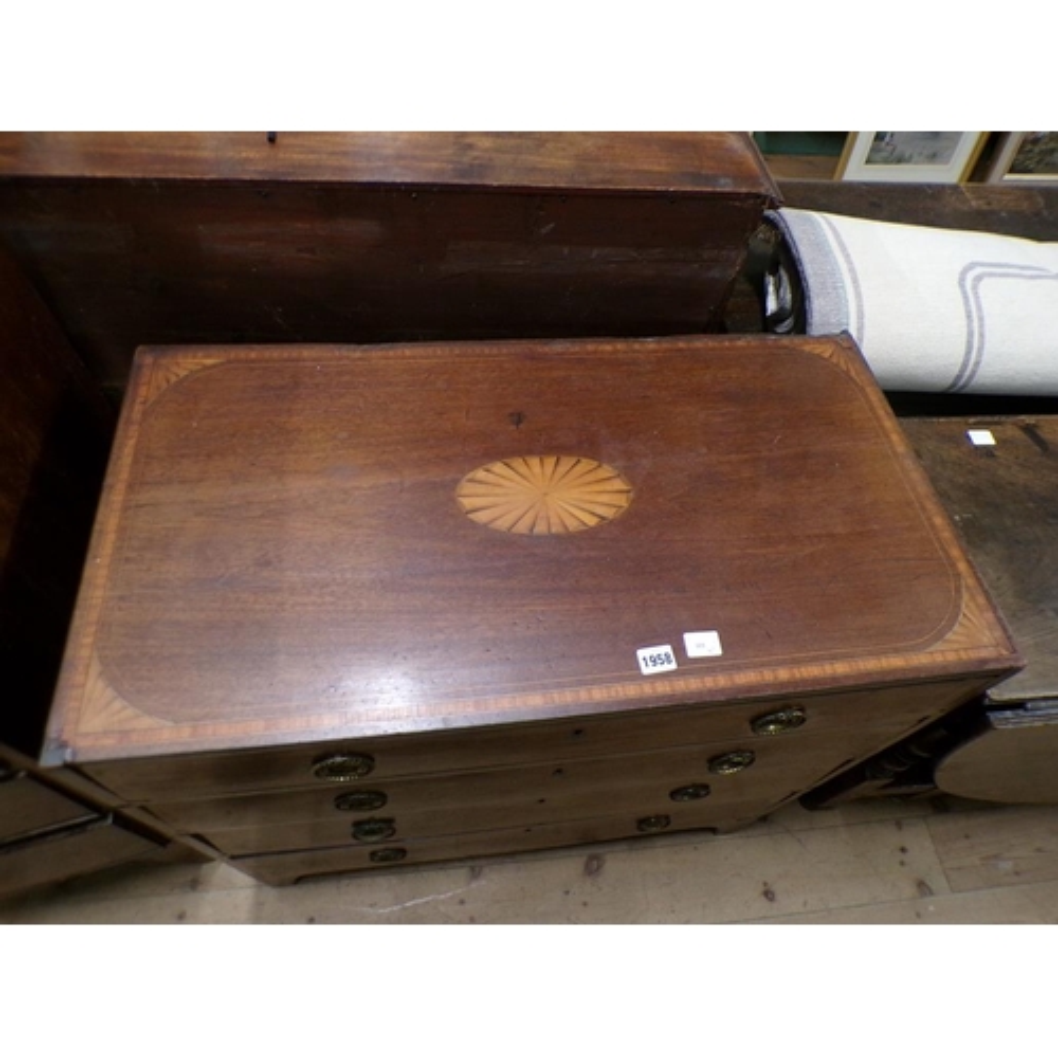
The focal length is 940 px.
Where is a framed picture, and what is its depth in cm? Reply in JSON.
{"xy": [910, 157], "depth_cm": 181.7}
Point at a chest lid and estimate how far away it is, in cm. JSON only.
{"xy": [500, 540], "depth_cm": 95.6}
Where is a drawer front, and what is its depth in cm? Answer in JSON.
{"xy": [527, 743], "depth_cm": 91.8}
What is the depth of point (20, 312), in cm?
110.7
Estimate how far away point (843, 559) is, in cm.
96.8
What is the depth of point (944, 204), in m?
1.585
